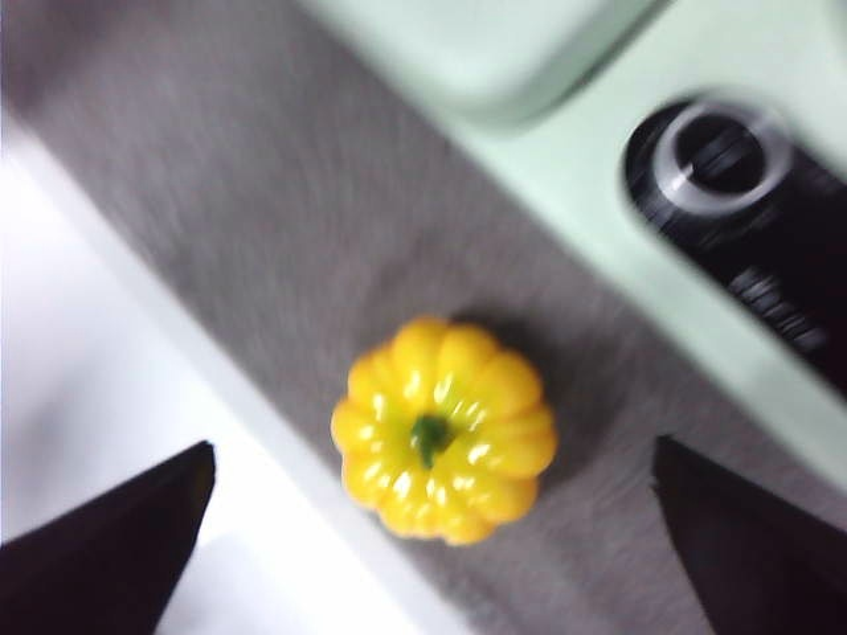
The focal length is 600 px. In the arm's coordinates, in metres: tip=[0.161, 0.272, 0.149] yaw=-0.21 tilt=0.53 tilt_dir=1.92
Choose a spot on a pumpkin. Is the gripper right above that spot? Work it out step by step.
Pumpkin: at (442, 429)
Where the gripper would land: (508, 418)
Offset right in the image: about -0.022 m
Offset up in the image: about -0.005 m
Image right, in the arm's axes = (cos(yaw), sin(yaw)) = (cos(-0.21), sin(-0.21)) = (0.978, -0.208)
Image up, in the arm's axes = (-sin(yaw), cos(yaw)) = (0.208, 0.978)
Move = offset right * image right + offset up * image up = -0.022 * (0.978, -0.208) + (-0.005) * (0.208, 0.978) = (-0.023, 0.000) m
Target = tip + move = (0.161, 0.272) + (-0.023, 0.000) = (0.138, 0.272) m
Length of the move = sqrt((-0.023)^2 + 0.000^2) = 0.023 m
Lined up (within 0.02 m)? 0.023 >= 0.02, so no
